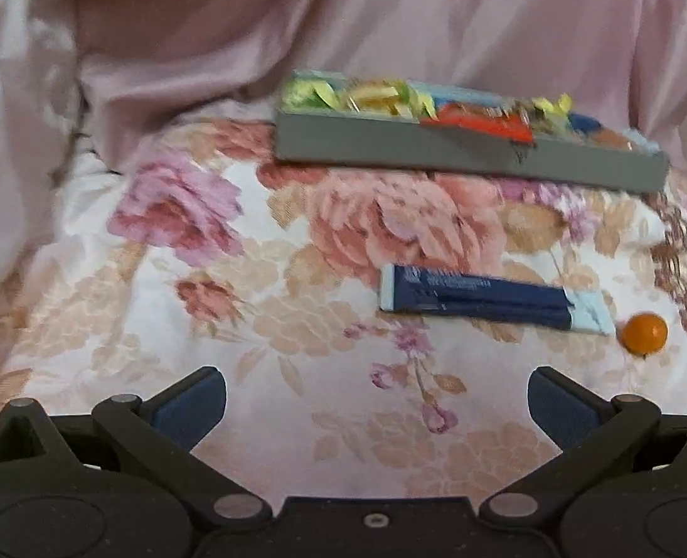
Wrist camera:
Q1. How far away from the viewer does point 65,235 sit?
A1. 0.318 m

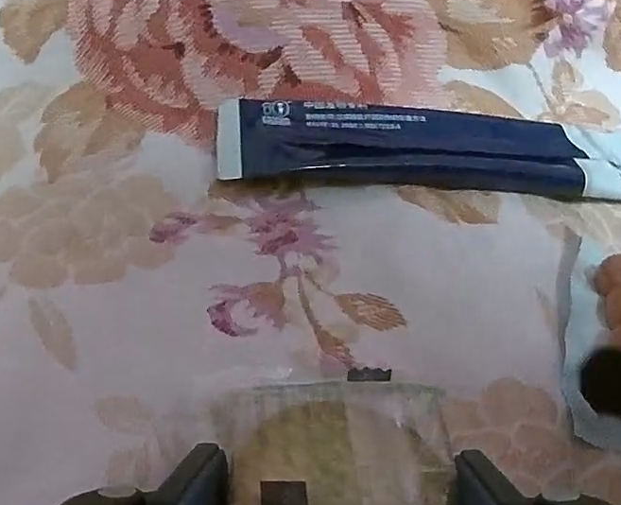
Q2. How far away from the viewer does point 164,153 sit?
A2. 0.242 m

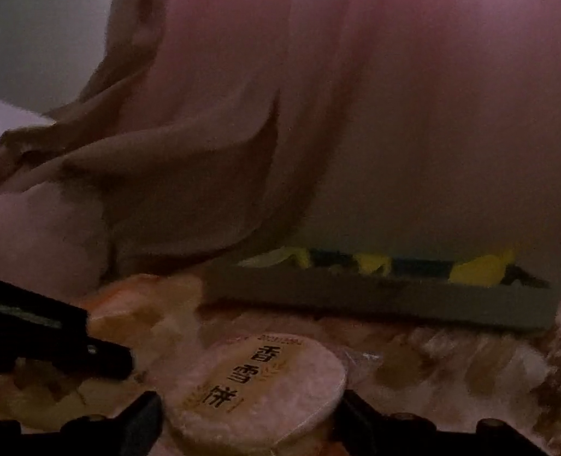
Q3. How far away from the viewer does point 220,139 sit?
A3. 0.511 m

